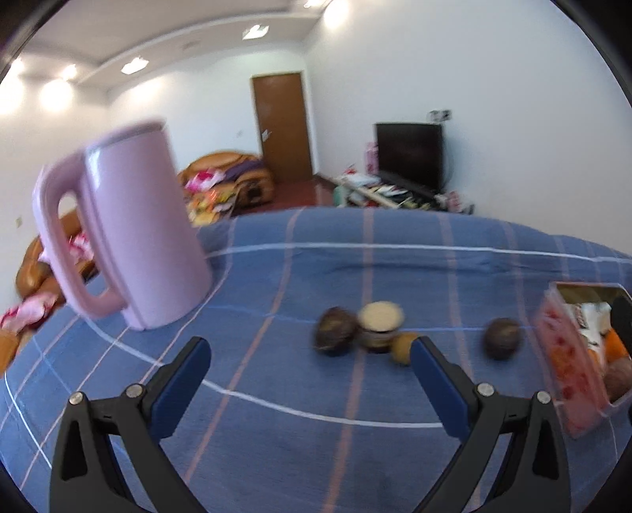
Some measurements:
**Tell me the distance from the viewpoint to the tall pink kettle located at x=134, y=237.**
7.4 in.

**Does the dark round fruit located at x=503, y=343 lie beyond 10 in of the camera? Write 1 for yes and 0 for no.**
0

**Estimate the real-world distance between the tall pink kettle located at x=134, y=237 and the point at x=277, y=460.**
8.8 in.

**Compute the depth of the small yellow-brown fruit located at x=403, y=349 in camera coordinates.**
6.3 in.

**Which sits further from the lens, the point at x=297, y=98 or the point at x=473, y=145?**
The point at x=297, y=98.

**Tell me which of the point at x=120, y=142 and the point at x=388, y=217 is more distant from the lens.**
The point at x=388, y=217.

